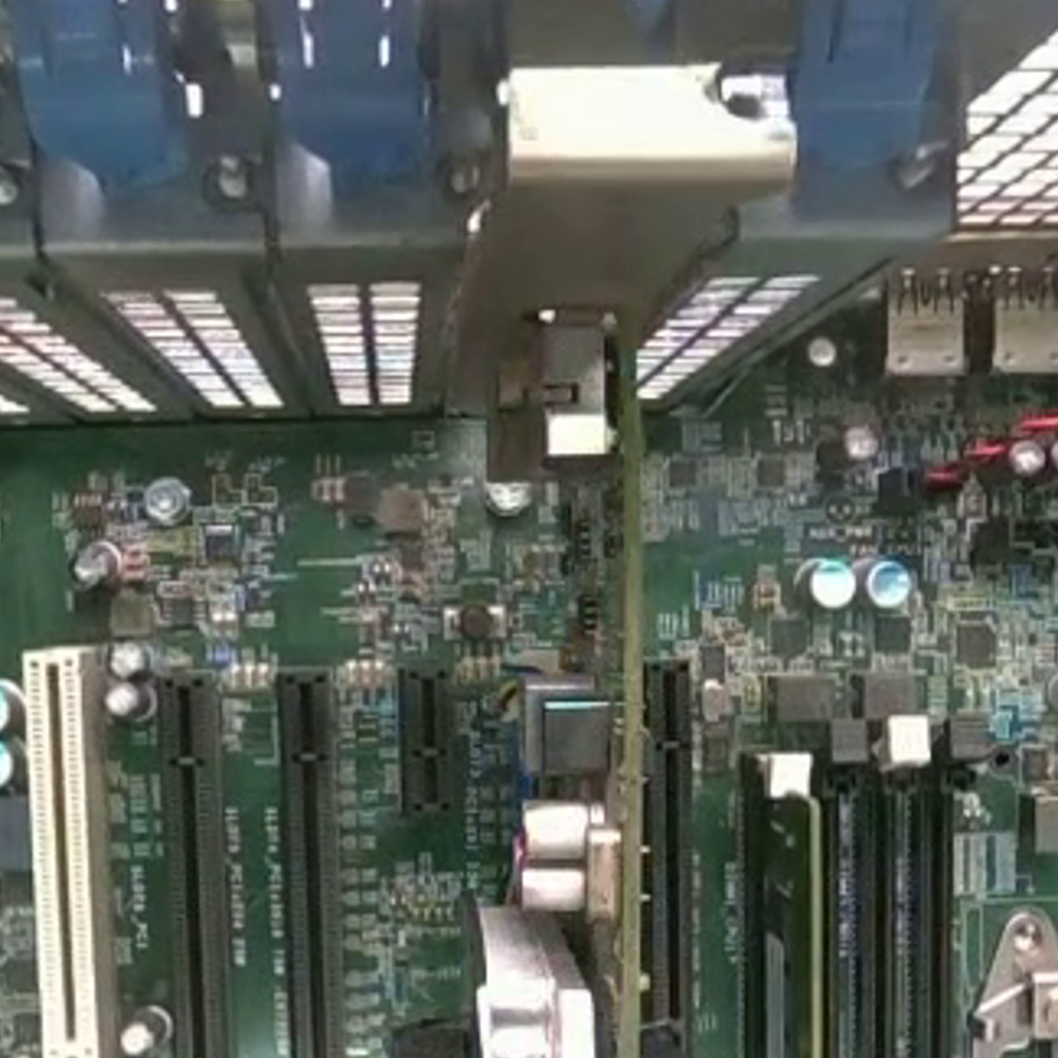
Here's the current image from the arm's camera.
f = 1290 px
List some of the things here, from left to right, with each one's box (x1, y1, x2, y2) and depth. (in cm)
- silver cylindrical capacitor: [104, 679, 157, 725]; 21.2 cm
- silver cylindrical capacitor: [118, 1006, 173, 1058]; 21.6 cm
- black expansion slot: [643, 660, 699, 1025]; 22.5 cm

